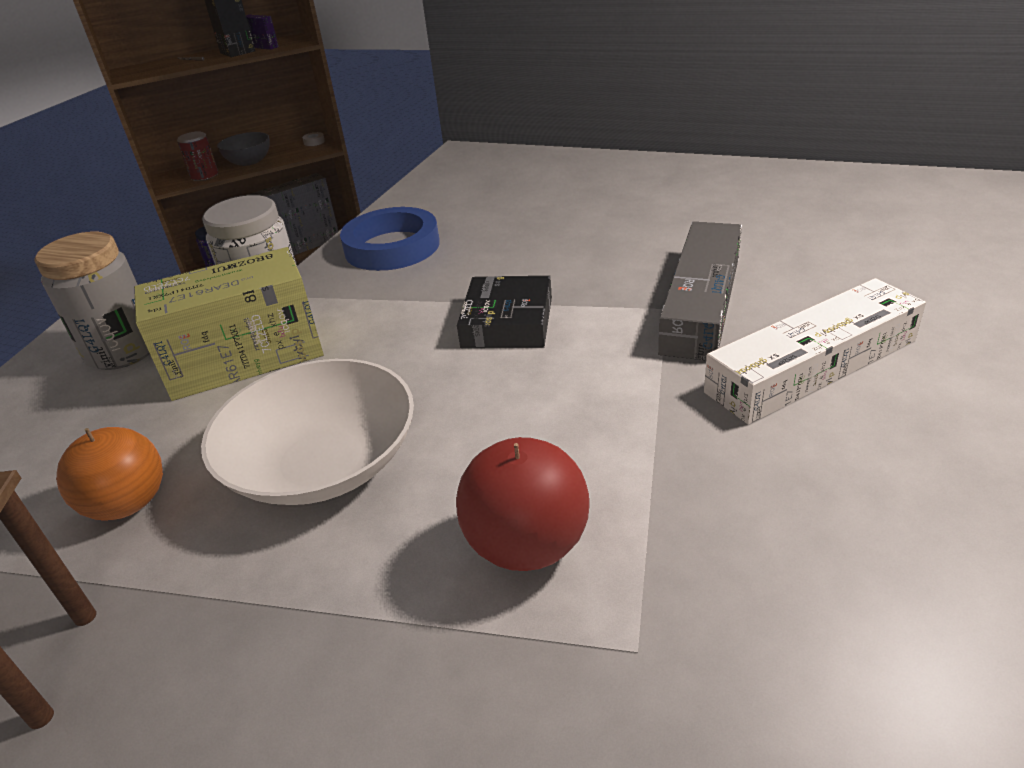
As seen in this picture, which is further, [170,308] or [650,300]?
[650,300]

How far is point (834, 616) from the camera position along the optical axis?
0.424 metres

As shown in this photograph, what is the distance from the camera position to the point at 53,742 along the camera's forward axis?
1.327ft

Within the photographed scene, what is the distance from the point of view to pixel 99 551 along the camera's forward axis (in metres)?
0.511

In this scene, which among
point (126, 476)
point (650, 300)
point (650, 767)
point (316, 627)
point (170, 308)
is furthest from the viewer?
point (650, 300)

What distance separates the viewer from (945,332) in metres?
0.624

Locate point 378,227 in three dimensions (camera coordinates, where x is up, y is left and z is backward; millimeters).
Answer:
(177, 151, -860)

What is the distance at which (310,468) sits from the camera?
0.553m

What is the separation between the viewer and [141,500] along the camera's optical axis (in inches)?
20.43

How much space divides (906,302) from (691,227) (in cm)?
20.9

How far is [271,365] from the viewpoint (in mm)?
660

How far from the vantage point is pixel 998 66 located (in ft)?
2.648

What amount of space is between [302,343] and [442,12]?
0.568 metres

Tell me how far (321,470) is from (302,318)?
6.26 inches

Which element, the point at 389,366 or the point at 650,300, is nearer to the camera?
the point at 389,366

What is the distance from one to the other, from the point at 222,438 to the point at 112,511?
8.5 cm

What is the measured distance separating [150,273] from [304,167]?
1007mm

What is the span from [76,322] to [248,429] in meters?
0.211

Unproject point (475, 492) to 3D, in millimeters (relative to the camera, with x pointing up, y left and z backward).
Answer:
(-62, 21, -434)

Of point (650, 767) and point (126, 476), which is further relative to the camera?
point (126, 476)

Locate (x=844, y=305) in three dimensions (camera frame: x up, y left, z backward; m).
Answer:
(0.062, -0.263, -0.601)

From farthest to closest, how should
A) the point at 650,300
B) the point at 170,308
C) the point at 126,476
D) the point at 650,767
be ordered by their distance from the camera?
the point at 650,300 > the point at 170,308 > the point at 126,476 > the point at 650,767

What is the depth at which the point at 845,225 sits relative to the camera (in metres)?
0.786
